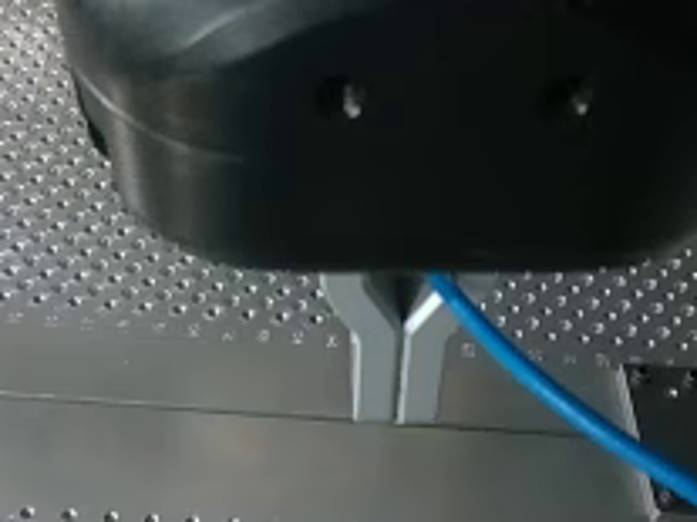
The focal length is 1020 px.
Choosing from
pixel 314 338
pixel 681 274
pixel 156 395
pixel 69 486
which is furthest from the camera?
pixel 681 274

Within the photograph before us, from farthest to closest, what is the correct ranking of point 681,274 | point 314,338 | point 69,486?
point 681,274
point 314,338
point 69,486

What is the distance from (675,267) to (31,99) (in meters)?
0.443

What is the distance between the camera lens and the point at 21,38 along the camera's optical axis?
752 mm

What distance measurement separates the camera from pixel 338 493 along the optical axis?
1.691 ft

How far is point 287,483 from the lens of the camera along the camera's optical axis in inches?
20.32

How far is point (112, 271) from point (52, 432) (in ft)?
0.391

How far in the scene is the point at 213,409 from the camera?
544 millimetres

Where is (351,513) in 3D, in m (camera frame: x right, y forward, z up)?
(0.002, 0.509, -0.128)

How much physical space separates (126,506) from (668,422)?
0.299 meters

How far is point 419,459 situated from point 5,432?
0.708ft

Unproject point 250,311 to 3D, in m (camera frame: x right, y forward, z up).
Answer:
(-0.057, 0.596, -0.029)

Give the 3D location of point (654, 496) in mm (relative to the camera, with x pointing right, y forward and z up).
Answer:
(160, 533, -124)

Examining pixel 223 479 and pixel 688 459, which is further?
pixel 688 459

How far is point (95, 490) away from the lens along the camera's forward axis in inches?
19.70

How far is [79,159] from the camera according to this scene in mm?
670

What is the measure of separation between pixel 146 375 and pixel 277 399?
0.240 feet

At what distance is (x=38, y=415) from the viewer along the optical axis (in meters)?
0.526

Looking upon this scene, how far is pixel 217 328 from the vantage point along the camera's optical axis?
0.583 m

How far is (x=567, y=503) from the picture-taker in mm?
529

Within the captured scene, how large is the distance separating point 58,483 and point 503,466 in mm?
231

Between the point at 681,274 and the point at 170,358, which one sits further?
the point at 681,274
